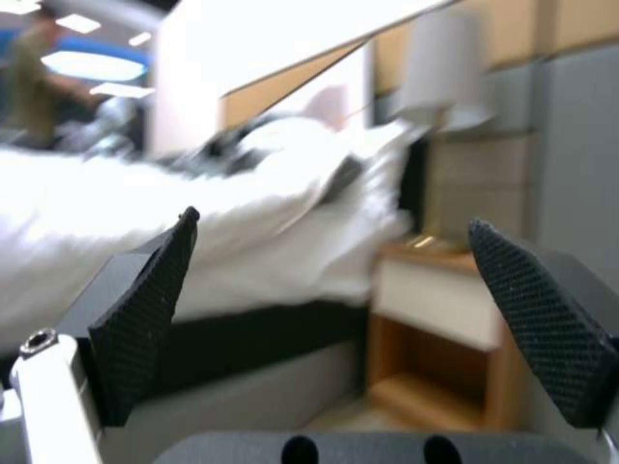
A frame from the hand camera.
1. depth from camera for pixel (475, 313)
roughly 80.3 cm
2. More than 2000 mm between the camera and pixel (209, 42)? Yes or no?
yes
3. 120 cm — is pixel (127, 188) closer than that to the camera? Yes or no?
yes
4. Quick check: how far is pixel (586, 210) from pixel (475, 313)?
roughly 41.1 cm
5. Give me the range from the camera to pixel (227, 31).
roughly 247.2 cm
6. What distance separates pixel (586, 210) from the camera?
roughly 87.5 cm
